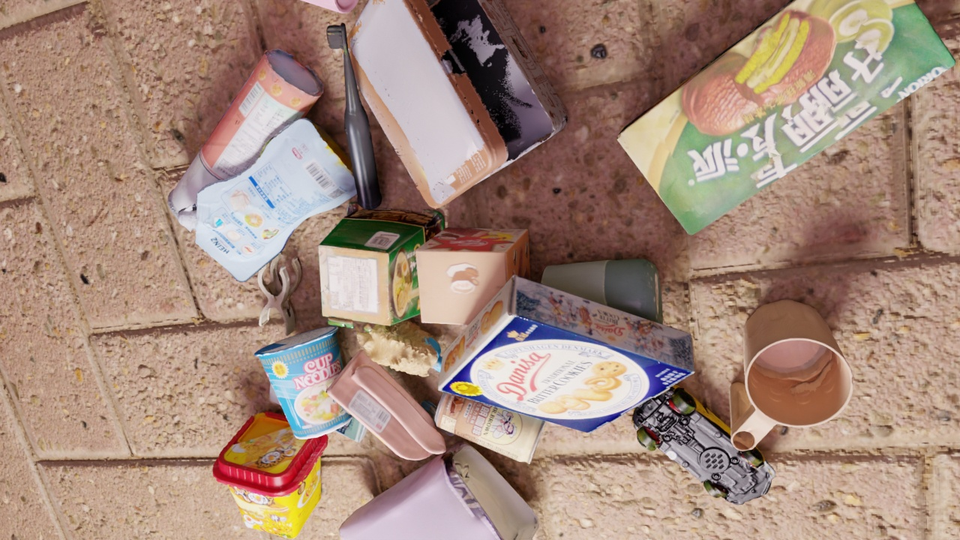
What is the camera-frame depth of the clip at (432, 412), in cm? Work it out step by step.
Opposite edges: (423, 400), (452, 433)
Real span parallel to the image plane ~ 5.2 cm
Apparent span = sqrt((452 - 423)**2 + (433 - 400)**2) = 44 px
Focal length ~ 690 px
Distance = focal length * real span / apparent span = 690 * 5.2 / 44 = 81.5 cm
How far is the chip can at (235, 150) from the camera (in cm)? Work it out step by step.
Opposite edges: (301, 63), (178, 221)
Real span parallel to the image plane ~ 21.8 cm
Apparent span = sqrt((301 - 178)**2 + (221 - 63)**2) = 200 px
Distance = focal length * real span / apparent span = 690 * 21.8 / 200 = 75.2 cm
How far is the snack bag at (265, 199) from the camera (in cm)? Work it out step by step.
Opposite edges: (203, 250), (336, 145)
Real span parallel to the image plane ~ 18.3 cm
Apparent span = sqrt((336 - 203)**2 + (250 - 145)**2) = 169 px
Distance = focal length * real span / apparent span = 690 * 18.3 / 169 = 74.7 cm
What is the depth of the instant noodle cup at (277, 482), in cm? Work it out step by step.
Opposite edges: (290, 428), (245, 525)
Real span parallel to the image plane ~ 13.5 cm
Apparent span = sqrt((290 - 245)**2 + (525 - 428)**2) = 107 px
Distance = focal length * real span / apparent span = 690 * 13.5 / 107 = 87.1 cm
